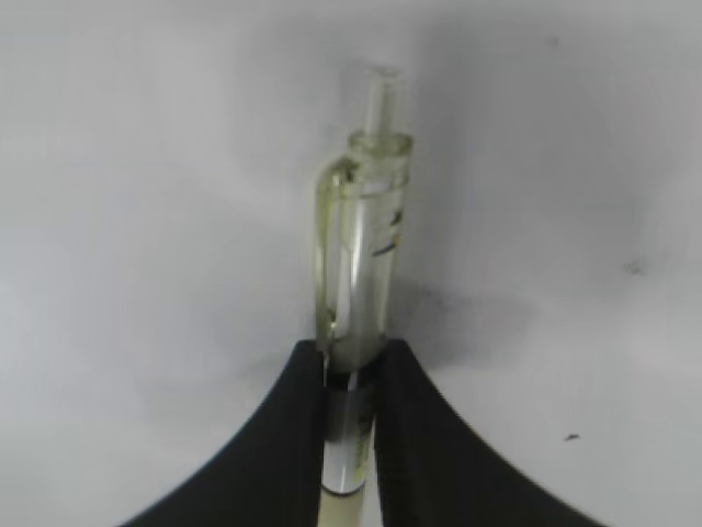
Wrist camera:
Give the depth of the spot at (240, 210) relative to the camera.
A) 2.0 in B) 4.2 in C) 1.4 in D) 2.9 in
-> B) 4.2 in
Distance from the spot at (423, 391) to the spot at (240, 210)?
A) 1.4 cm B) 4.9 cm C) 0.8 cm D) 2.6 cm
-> B) 4.9 cm
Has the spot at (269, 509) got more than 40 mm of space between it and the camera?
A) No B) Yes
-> B) Yes
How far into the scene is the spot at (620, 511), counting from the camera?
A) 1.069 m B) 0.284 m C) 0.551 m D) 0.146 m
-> D) 0.146 m
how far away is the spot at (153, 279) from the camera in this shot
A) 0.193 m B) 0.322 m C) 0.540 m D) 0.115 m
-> D) 0.115 m
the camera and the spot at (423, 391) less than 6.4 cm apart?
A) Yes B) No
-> B) No
